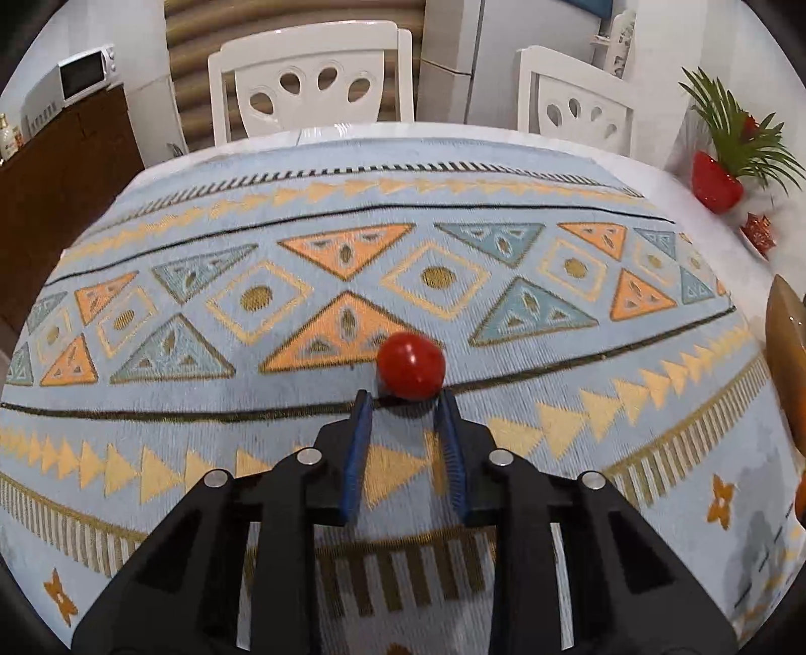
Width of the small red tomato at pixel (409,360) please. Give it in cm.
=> 2.7 centimetres
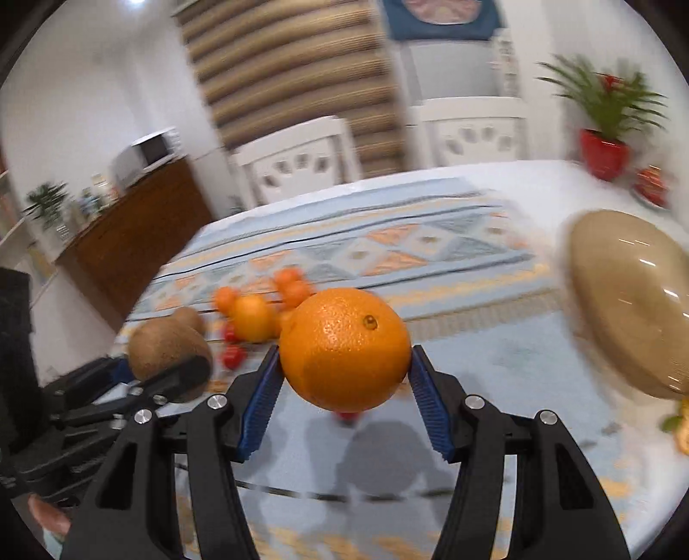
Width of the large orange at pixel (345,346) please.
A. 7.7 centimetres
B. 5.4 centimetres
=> B
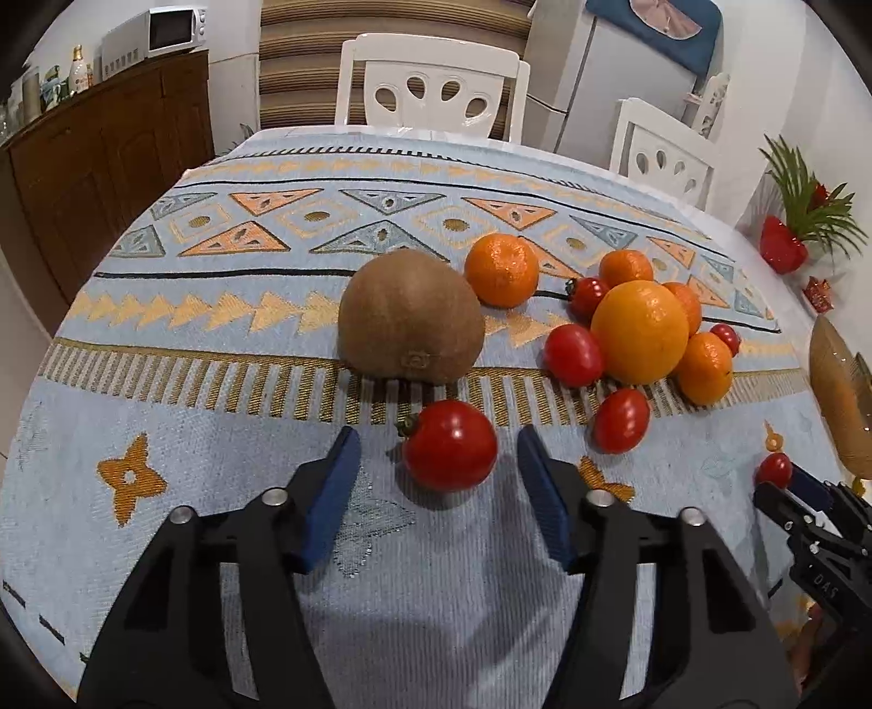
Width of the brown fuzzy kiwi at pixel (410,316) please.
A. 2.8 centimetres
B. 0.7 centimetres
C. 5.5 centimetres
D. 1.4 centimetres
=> C
